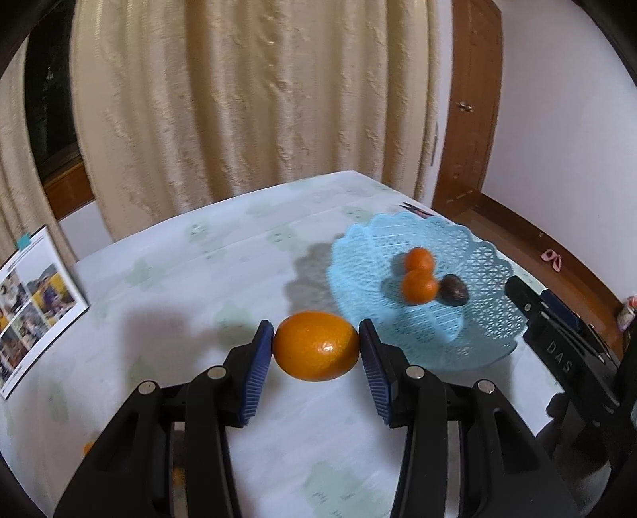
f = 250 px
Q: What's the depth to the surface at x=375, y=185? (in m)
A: 0.493
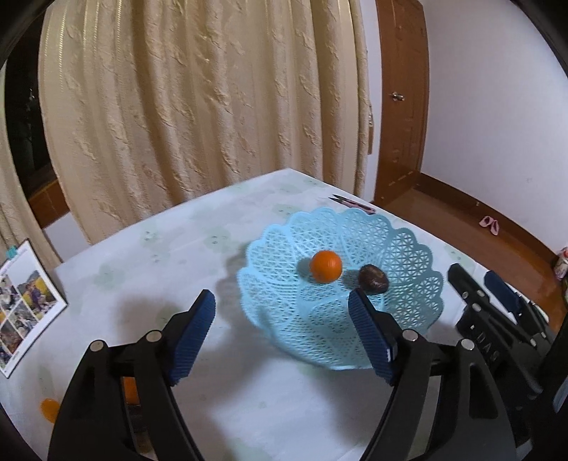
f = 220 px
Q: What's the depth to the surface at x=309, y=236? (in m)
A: 0.291
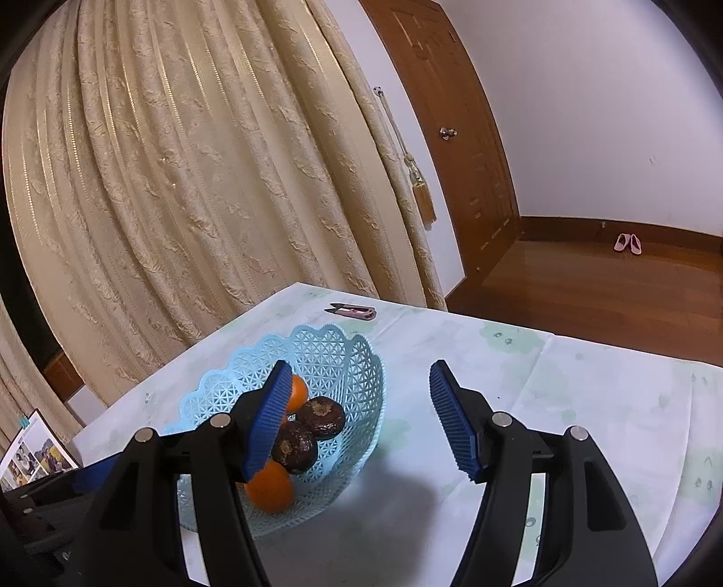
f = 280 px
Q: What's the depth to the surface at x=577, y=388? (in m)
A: 0.148
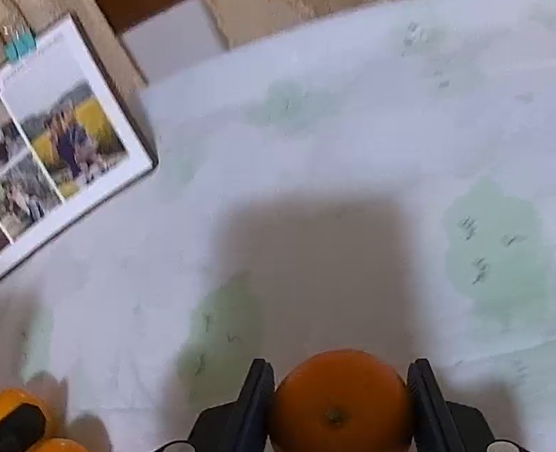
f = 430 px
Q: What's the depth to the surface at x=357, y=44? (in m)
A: 0.321
